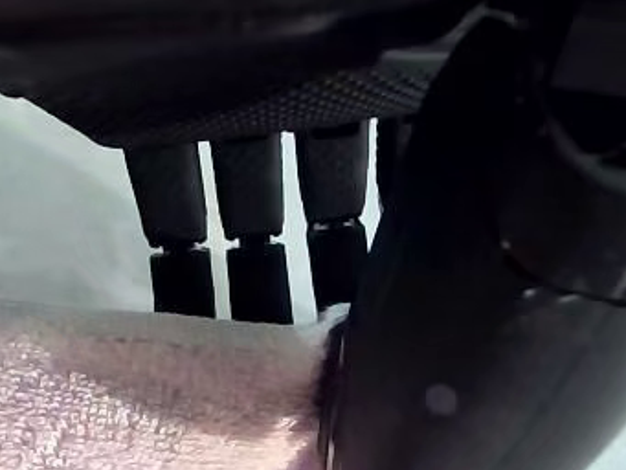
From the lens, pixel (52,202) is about 21 cm away.
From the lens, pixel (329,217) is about 12 cm away.
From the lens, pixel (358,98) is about 7 cm away.
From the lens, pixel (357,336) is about 7 cm away.
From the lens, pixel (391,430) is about 7 cm away.
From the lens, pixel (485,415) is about 6 cm away.
